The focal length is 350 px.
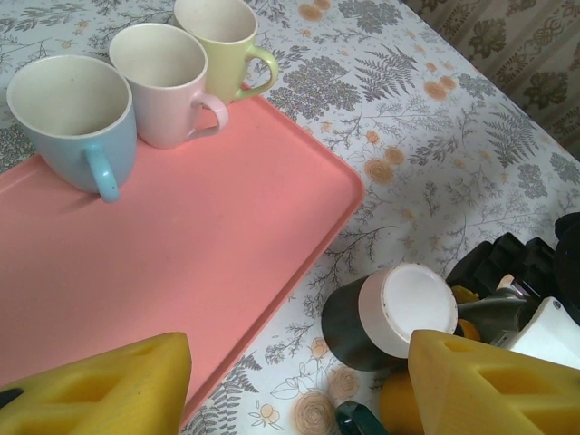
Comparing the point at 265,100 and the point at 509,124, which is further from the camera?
the point at 509,124

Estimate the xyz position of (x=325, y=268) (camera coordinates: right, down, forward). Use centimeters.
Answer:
(3.5, 5.4, 37.5)

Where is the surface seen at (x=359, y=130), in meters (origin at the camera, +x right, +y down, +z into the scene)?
(0.090, -0.118, 0.478)

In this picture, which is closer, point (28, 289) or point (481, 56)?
point (28, 289)

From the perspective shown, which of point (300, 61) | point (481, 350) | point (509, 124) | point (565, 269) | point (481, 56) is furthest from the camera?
point (481, 56)

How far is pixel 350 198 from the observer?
0.42 m

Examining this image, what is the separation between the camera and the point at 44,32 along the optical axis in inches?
16.16

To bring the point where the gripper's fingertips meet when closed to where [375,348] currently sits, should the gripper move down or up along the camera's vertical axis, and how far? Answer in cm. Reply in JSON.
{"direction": "down", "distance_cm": 7.0}

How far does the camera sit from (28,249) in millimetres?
302

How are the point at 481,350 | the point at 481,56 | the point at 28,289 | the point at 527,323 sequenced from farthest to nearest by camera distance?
the point at 481,56 > the point at 28,289 > the point at 527,323 > the point at 481,350

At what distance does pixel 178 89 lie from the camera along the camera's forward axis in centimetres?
29.5

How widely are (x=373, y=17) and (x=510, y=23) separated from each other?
238 mm

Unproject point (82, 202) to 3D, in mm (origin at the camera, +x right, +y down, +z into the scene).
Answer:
(-200, -15, 332)

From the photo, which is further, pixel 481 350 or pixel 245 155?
pixel 245 155

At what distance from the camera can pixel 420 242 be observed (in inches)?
16.68

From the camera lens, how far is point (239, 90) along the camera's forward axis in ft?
1.35

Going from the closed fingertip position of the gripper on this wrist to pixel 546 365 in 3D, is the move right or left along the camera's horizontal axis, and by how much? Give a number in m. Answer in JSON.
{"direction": "right", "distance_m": 0.048}

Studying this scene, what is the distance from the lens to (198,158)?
0.39 metres

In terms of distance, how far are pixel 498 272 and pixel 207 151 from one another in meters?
0.31

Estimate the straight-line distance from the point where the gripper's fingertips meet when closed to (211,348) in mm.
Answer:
240

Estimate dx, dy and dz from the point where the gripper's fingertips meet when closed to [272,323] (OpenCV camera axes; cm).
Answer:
(-2.2, 6.6, 24.1)

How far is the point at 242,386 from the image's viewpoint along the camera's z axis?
30.4 cm

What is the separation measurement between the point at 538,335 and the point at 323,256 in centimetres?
20.0

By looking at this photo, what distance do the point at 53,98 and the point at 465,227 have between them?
0.46 metres

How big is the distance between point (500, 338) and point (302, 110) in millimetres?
342

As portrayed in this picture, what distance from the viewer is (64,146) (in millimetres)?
255

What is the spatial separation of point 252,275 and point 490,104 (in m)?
0.51
